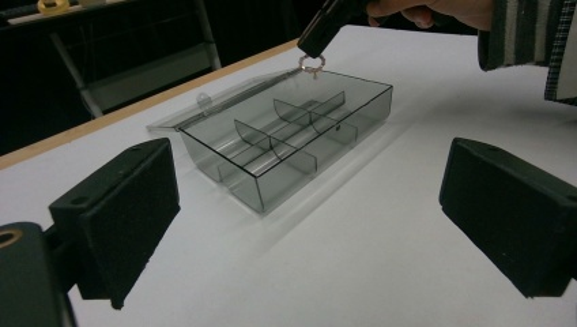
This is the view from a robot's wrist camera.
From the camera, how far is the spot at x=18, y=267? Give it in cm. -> 4.9 centimetres
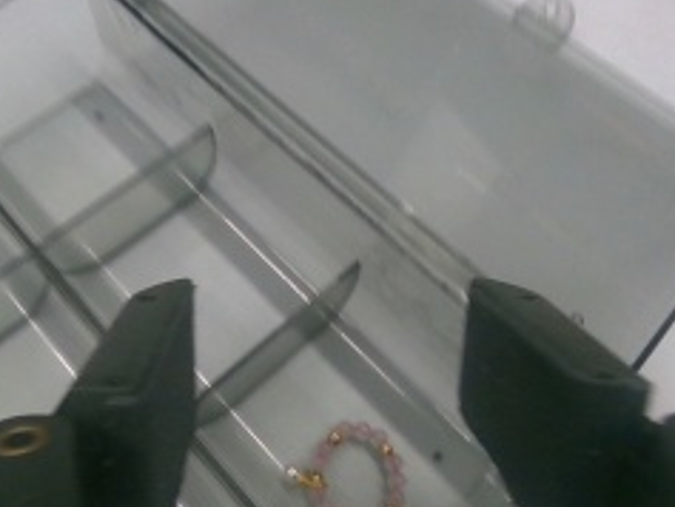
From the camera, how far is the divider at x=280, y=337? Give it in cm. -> 14.9 centimetres
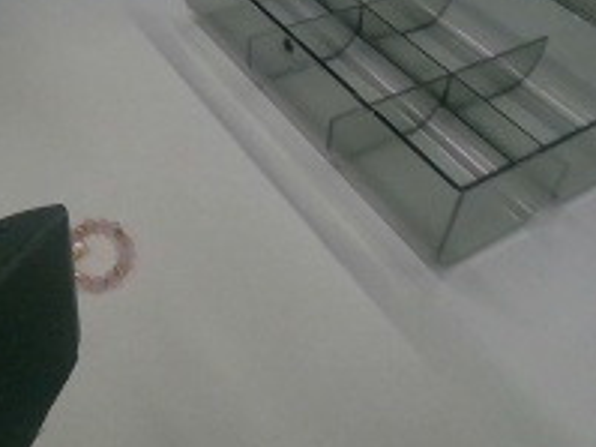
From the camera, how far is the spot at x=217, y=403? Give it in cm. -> 19.0 centimetres
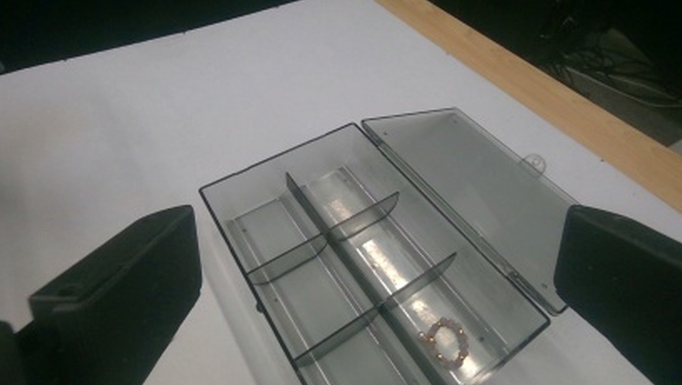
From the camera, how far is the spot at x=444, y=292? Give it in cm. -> 23.8 centimetres
